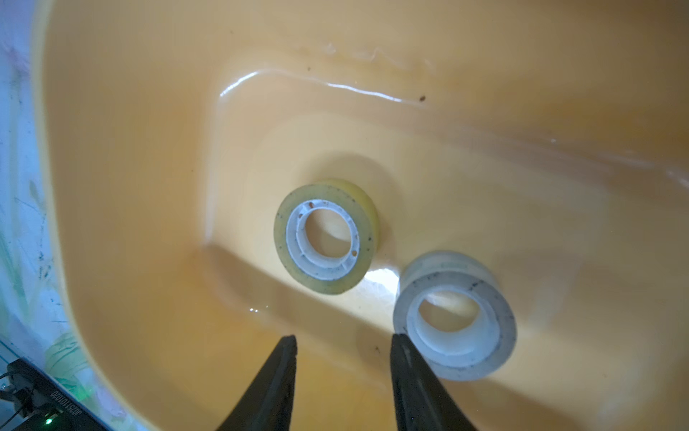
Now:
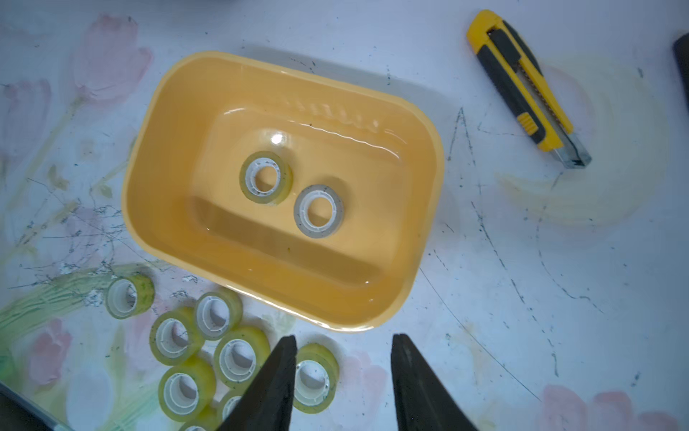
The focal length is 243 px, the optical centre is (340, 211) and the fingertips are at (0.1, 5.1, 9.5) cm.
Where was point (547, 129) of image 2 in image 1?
out of view
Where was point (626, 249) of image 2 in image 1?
out of view
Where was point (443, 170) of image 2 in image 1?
out of view
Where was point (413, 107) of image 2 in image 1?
out of view
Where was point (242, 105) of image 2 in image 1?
[259, 64]
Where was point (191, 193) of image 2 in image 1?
[205, 241]
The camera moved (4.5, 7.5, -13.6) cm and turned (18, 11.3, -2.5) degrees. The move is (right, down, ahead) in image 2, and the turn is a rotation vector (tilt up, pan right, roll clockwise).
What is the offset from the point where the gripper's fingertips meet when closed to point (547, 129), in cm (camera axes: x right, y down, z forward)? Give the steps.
In image 1: out of view, so can't triangulate
Depth by eye ≈ 20.6 cm
Right of the camera ≈ 17.7 cm
Down from the camera ≈ -6.5 cm
Offset = (right, down, depth) − fingertips = (17.7, -6.5, 20.6) − (0.1, 5.1, 9.5) = (17.6, -11.6, 11.1) cm
Would closing now pinch that exact spot? no
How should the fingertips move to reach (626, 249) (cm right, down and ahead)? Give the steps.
In image 1: out of view, so can't triangulate
Depth by eye ≈ 20.6 cm
Right of the camera ≈ 24.5 cm
Down from the camera ≈ 3.0 cm
Offset = (right, down, depth) − fingertips = (24.5, 3.0, 20.6) − (0.1, 5.1, 9.5) = (24.4, -2.1, 11.1) cm
Would closing now pinch that exact spot? no
